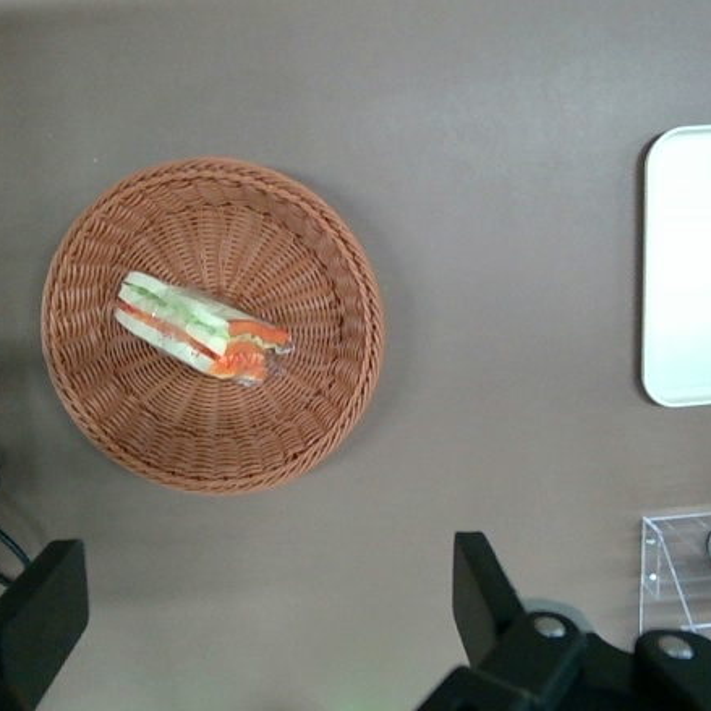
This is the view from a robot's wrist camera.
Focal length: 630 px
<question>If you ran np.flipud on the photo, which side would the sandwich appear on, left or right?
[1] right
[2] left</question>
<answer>2</answer>
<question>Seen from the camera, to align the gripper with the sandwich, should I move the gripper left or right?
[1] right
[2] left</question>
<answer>2</answer>
